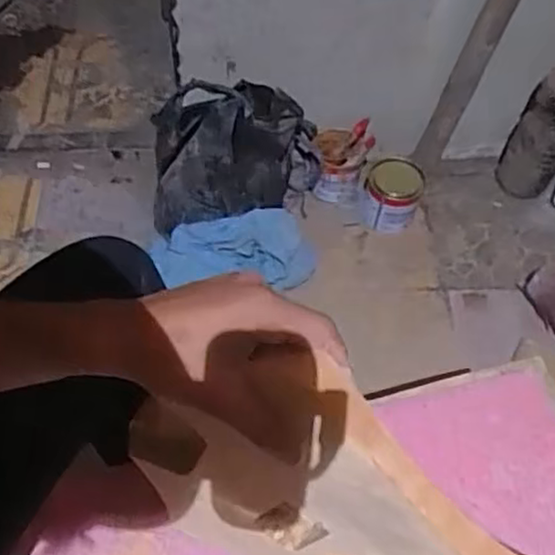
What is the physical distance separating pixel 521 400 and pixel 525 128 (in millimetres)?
810

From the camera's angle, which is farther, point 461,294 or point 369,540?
point 461,294

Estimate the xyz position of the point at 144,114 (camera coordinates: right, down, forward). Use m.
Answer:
(-0.308, -0.376, 1.564)

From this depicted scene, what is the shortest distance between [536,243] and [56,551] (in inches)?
42.36

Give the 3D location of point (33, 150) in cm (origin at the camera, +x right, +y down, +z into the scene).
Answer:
(-52.8, -27.3, 143.9)

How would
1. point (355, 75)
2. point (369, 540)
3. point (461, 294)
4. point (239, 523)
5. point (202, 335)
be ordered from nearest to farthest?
point (202, 335)
point (369, 540)
point (239, 523)
point (461, 294)
point (355, 75)

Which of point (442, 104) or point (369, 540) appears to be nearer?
point (369, 540)

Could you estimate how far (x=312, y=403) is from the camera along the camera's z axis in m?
0.382

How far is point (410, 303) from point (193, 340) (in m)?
0.997

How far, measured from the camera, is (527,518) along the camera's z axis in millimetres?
680

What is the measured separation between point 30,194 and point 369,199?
0.704 m

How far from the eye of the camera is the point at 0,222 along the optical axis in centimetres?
133.8

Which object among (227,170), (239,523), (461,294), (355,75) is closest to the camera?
(239,523)

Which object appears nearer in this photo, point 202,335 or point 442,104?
point 202,335

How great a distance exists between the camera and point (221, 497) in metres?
0.517

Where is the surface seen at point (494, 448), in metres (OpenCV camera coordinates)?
(0.213, 0.171, 0.706)

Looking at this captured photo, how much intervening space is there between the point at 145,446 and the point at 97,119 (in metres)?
1.167

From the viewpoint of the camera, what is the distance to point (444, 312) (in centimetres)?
131.8

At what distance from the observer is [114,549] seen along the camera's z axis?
0.626 metres

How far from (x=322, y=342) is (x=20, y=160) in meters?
1.219

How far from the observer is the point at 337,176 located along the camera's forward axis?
4.542 ft

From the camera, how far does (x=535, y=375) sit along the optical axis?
745mm

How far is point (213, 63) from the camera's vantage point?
1324 millimetres
